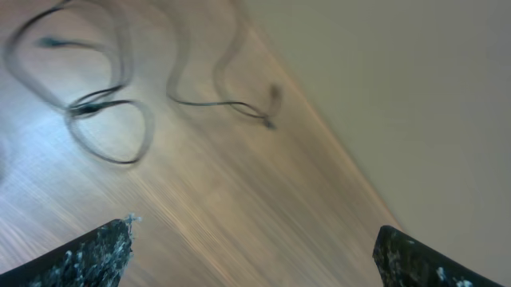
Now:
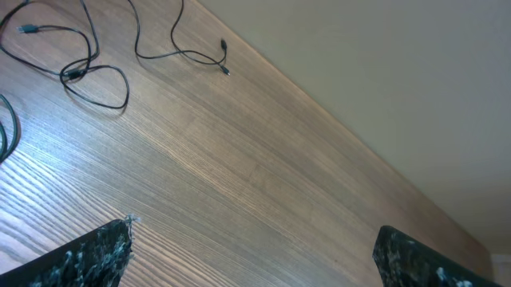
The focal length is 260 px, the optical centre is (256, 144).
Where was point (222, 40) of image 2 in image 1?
[273, 85]
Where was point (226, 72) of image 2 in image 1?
[269, 127]
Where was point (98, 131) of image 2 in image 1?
[96, 189]
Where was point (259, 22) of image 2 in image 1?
[323, 75]
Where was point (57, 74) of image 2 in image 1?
[66, 106]
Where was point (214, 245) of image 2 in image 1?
out of view
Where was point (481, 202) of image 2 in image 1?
out of view
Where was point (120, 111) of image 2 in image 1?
[130, 165]
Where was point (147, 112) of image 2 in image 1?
[163, 170]
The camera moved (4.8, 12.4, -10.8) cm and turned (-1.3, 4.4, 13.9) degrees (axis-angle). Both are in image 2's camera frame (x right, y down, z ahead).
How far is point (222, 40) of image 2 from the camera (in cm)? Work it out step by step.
In image 1: (273, 85)
Lens distortion: small
Corrected for the turn = (273, 85) rotated by (1.3, -4.4, -13.9) degrees = (238, 79)
Parallax in y = 79 - 40 = 39 px
Pixels from centre = 79 - 144 = -65 px
Depth = (focal length × move down - pixels from centre × move ahead) / parallax = (260 × 12.4 - (-65) × (-10.8)) / 39 = (3224 - 702) / 39 = 2522 / 39 = 64.7 cm
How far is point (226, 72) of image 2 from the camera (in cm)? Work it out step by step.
In image 1: (269, 127)
Lens distortion: small
Corrected for the turn = (269, 127) rotated by (1.3, -4.4, -13.9) degrees = (244, 121)
Parallax in y = 121 - 72 = 49 px
Pixels from centre = 121 - 144 = -23 px
Depth = (focal length × move down - pixels from centre × move ahead) / parallax = (260 × 12.4 - (-23) × (-10.8)) / 49 = (3224 - 248.4) / 49 = 2975.6 / 49 = 60.7 cm
